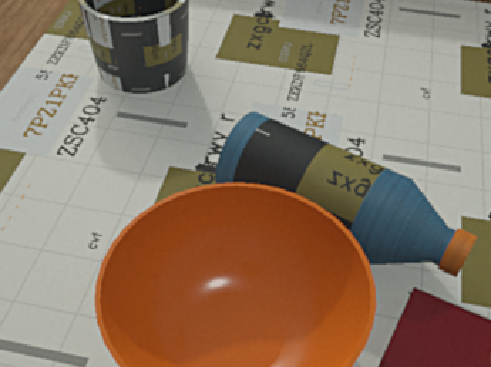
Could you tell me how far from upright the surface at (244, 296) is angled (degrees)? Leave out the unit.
88

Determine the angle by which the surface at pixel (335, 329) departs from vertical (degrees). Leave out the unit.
37

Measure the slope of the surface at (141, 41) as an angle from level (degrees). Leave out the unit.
87

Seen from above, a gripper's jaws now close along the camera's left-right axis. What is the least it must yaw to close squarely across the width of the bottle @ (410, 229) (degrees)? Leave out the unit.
58

